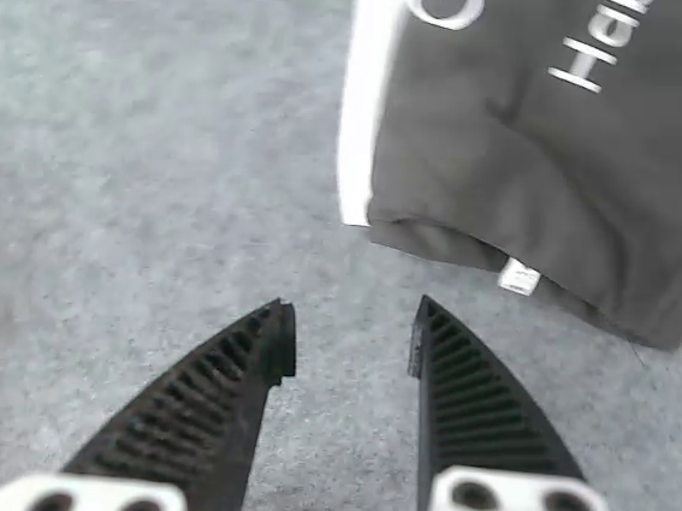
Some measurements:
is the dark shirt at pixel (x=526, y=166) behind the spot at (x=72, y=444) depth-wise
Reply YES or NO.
NO
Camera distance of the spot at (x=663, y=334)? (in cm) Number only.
24.2
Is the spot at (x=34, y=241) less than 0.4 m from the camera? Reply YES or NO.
YES
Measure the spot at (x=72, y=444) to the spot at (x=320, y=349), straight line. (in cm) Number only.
13.5
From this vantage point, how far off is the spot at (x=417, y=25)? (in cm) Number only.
23.0
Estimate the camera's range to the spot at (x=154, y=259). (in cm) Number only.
26.2
